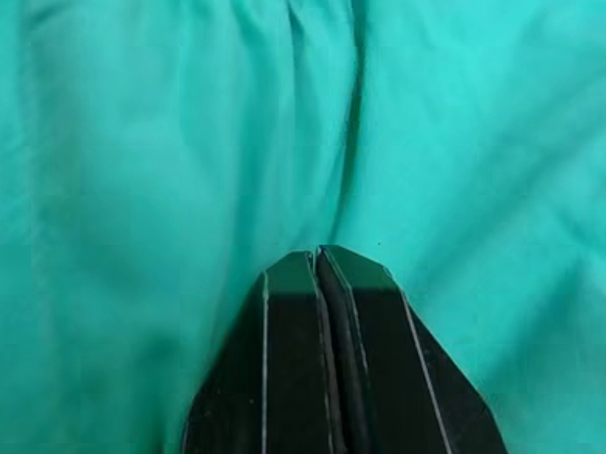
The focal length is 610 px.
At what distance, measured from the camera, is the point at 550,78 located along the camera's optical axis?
0.397 ft

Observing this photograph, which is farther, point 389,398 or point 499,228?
point 499,228

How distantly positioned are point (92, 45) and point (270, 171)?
0.034 metres

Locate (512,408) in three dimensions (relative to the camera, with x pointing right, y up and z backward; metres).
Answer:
(0.029, -0.025, -0.085)

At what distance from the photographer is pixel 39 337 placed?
75 mm

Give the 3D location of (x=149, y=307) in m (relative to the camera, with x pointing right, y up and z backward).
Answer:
(-0.020, -0.010, -0.077)

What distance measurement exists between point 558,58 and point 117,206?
0.306 feet

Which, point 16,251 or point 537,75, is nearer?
point 16,251

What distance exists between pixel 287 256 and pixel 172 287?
1.9 cm

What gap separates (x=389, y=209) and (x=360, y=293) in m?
0.032

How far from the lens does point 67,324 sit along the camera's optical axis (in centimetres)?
7.5

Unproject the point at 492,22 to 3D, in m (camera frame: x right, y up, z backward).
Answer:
(0.039, 0.042, -0.125)

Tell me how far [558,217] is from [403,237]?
0.084ft

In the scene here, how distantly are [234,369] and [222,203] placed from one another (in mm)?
31

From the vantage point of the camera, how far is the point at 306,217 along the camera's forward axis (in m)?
0.100

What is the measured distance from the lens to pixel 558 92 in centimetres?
11.9

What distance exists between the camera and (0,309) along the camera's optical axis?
0.076 meters

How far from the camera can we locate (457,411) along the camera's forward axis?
2.52 inches

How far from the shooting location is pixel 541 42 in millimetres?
126

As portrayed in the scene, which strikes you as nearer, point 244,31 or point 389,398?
point 389,398

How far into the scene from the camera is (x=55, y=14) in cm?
9.3
